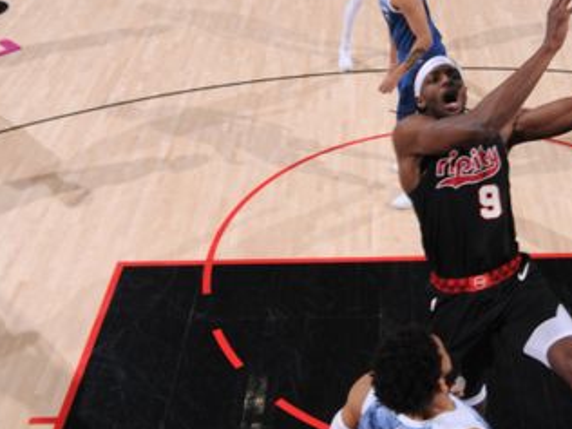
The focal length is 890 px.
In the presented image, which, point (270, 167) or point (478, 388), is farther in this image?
point (270, 167)

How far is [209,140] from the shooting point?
7232mm

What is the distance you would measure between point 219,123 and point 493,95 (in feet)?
13.3

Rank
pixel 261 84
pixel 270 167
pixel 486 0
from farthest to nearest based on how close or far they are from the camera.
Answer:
pixel 486 0
pixel 261 84
pixel 270 167

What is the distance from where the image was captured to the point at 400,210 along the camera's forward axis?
20.3 feet

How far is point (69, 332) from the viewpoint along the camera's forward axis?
17.6ft

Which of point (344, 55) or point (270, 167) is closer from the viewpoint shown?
point (270, 167)

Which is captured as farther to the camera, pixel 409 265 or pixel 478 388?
pixel 409 265

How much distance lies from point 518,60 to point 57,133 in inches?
165

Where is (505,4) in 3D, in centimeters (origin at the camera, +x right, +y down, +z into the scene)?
(235, -222, 951)

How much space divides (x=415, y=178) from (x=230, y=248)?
7.51 ft

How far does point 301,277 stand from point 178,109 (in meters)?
2.67

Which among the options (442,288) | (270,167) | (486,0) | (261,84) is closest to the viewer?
(442,288)

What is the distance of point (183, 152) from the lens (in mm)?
7079

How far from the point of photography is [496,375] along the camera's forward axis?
15.5ft

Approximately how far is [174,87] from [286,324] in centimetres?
349

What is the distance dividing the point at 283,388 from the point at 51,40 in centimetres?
551

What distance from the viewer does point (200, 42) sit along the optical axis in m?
8.90

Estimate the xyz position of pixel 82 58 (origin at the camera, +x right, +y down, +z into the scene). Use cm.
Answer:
(-187, -142, 867)

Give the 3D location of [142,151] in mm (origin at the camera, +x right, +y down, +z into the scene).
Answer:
(-1107, -478, 7138)

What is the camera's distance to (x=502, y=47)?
8.54 metres

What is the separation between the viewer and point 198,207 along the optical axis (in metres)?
6.40

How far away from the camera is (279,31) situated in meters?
9.10
